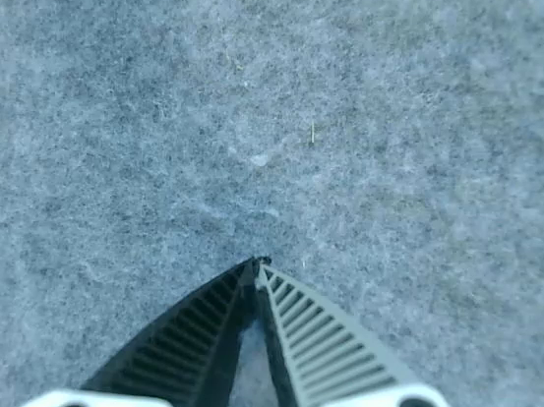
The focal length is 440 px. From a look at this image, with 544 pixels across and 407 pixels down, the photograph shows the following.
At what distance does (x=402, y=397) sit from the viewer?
0.075 metres

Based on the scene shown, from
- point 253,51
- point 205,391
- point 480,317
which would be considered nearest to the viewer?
point 205,391

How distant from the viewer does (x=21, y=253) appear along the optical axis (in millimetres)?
155

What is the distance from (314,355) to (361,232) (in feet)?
0.167

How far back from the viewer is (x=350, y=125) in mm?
135

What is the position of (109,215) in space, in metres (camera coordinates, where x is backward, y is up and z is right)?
(-0.149, -0.004, -0.055)

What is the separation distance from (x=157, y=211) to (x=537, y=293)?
11.4cm

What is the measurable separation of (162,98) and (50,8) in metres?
0.056

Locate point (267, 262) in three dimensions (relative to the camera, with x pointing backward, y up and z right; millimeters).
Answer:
(-137, -18, -2)

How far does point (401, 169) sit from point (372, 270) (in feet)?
0.102

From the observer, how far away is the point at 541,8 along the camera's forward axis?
0.127 metres

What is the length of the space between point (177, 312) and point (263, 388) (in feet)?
0.149

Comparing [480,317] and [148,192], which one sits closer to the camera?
[480,317]

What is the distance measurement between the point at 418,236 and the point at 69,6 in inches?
5.60

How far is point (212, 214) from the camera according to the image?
142 mm

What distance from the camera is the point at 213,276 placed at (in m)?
0.140

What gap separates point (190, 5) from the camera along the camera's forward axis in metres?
0.149

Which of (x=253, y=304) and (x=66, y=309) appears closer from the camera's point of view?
(x=253, y=304)

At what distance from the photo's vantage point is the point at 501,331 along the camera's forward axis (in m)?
0.122

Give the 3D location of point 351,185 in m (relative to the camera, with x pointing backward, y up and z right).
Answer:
(-0.134, 0.005, 0.024)

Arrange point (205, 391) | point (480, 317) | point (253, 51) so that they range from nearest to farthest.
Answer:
point (205, 391), point (480, 317), point (253, 51)

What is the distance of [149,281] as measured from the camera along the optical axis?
0.144 metres

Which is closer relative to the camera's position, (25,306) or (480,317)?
(480,317)
